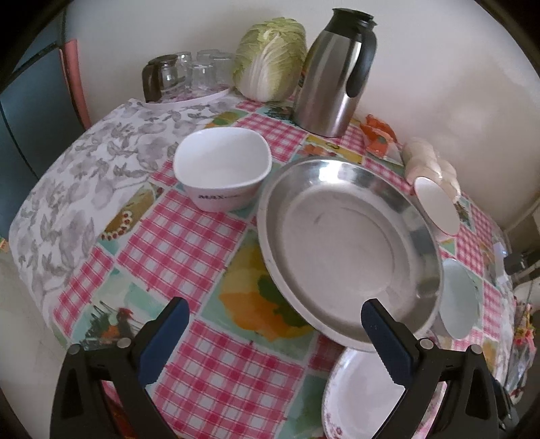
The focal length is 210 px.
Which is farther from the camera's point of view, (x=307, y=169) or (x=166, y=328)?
(x=307, y=169)

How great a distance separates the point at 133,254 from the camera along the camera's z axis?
0.225 m

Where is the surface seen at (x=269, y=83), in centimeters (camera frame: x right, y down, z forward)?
(-0.8, -31.1, 33.5)

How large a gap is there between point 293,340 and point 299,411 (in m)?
0.090

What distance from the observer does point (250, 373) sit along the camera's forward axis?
18.8 centimetres

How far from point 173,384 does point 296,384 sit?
136 mm

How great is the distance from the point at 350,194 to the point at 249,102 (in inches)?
13.42

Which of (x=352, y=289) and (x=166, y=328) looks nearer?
(x=166, y=328)

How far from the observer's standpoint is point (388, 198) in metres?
0.271

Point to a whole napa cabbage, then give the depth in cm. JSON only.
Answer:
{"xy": [270, 61], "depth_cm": 28.5}

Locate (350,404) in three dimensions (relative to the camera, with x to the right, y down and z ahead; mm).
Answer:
(93, 201, 177)

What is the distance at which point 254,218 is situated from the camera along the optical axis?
276 millimetres

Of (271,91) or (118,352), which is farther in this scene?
(271,91)

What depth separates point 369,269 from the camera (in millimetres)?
243

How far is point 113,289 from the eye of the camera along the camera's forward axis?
0.199 meters

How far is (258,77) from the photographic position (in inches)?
12.28

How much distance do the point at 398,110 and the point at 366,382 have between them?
0.589 m

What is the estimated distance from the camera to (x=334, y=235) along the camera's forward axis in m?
0.252
